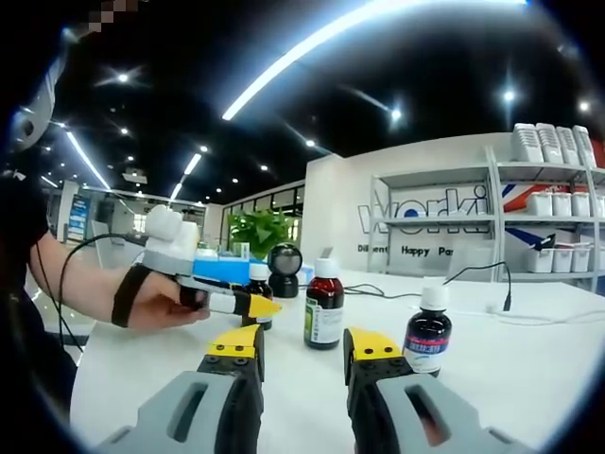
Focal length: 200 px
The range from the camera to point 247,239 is 0.83 metres.
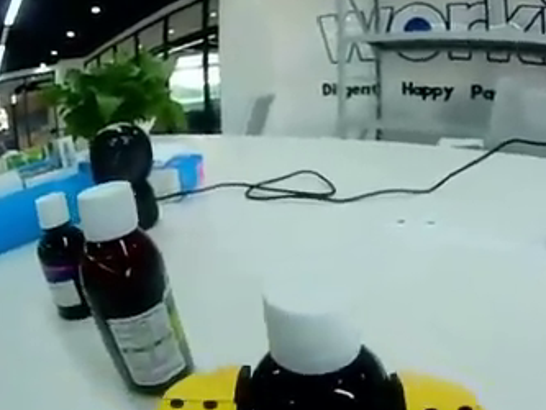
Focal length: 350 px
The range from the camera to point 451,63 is 2.09 metres.
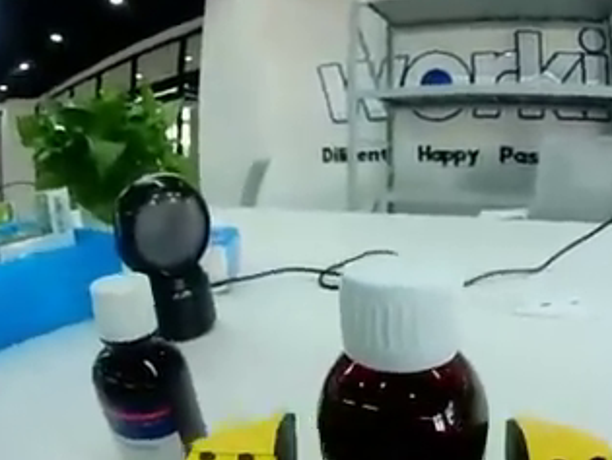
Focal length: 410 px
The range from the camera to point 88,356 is 0.30 metres.
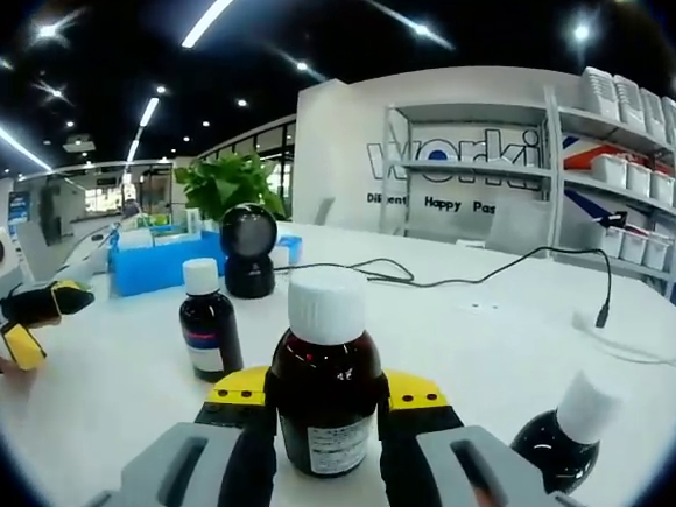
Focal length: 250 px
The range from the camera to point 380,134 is 2.68 metres.
